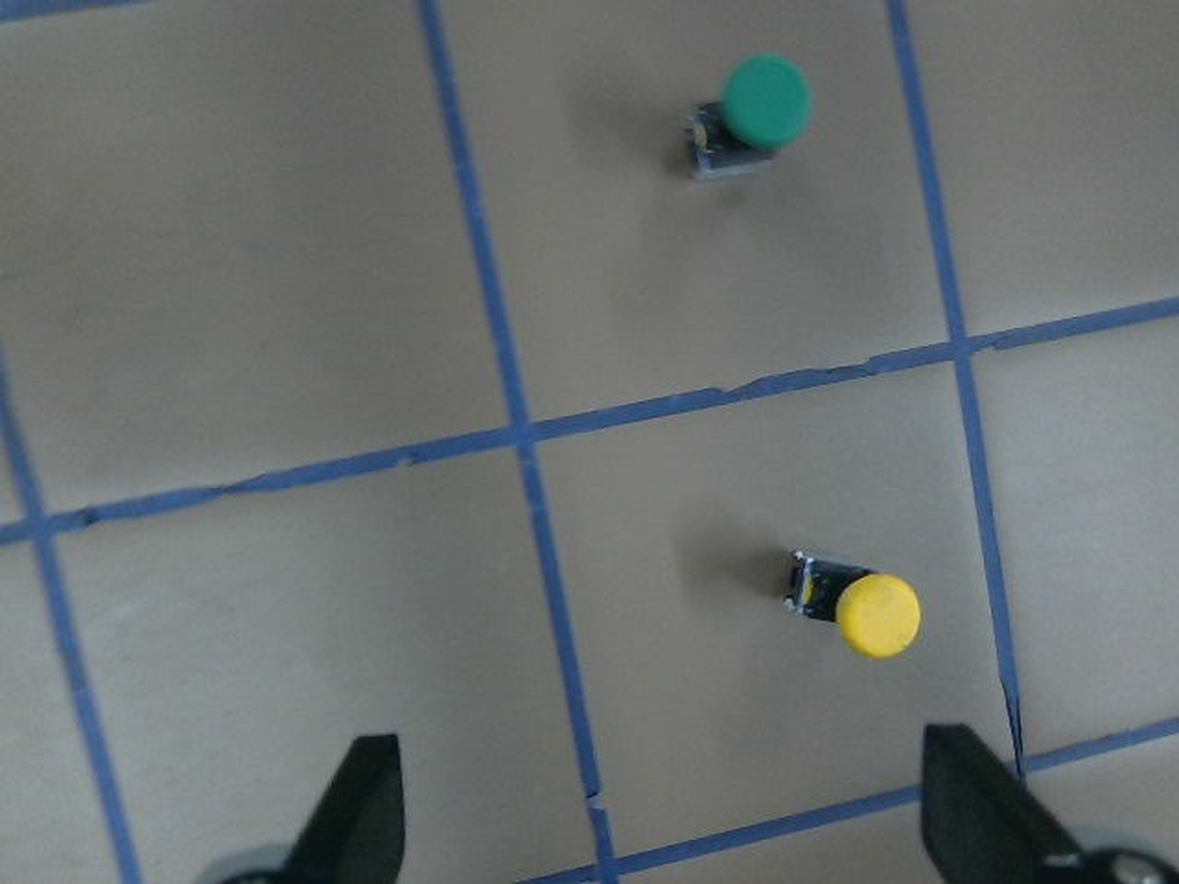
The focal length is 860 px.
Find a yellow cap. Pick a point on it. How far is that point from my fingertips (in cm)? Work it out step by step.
Where the fingertips would meet: pixel (656, 750), depth ≈ 16.0 cm
Yellow cap: pixel (877, 608), depth ≈ 37.3 cm
Ahead = object depth − fingertip depth = 37.3 − 16.0 = 21.3 cm
Right of the fingertips ≈ 11.2 cm
Down from the fingertips ≈ 1.5 cm
Distance = √(ahead² + right² + down²) = √(21.3² + 11.2² + 1.5²) = 24.1 cm
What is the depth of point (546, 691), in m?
0.448
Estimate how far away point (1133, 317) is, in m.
0.469
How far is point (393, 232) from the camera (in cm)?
42.2
